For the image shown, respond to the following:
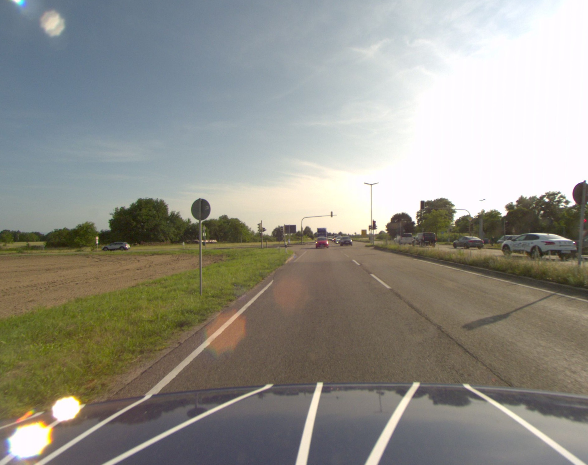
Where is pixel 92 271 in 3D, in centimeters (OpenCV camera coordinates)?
(-1327, 260, 2043)

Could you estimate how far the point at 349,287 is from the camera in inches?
343

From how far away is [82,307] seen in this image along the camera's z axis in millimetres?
8597

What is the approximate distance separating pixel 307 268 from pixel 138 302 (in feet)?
27.4

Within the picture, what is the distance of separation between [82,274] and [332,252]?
17.6 meters

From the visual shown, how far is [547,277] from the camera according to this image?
23.2ft

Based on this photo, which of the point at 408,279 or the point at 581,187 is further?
the point at 408,279

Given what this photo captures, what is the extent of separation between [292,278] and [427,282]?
5013mm

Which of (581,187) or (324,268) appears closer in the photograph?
(581,187)

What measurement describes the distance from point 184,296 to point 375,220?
30.7m

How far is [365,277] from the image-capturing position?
10539 millimetres

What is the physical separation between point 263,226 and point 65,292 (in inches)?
1024

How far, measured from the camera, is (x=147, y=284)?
41.7 ft

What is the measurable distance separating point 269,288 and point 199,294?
2.15 metres

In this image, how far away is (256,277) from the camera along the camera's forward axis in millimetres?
11393

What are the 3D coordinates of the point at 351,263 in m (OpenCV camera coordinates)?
(3.18, 1.69, 15.19)

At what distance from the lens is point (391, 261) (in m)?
15.3

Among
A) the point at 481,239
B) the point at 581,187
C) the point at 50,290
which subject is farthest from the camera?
the point at 481,239

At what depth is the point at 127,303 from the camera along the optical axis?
8.40m

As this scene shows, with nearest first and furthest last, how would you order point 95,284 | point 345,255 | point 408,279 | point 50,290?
point 408,279 → point 50,290 → point 95,284 → point 345,255

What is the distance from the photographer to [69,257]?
36766 mm

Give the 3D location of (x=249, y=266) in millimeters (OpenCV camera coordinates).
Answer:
(-2402, 1930, 16568)
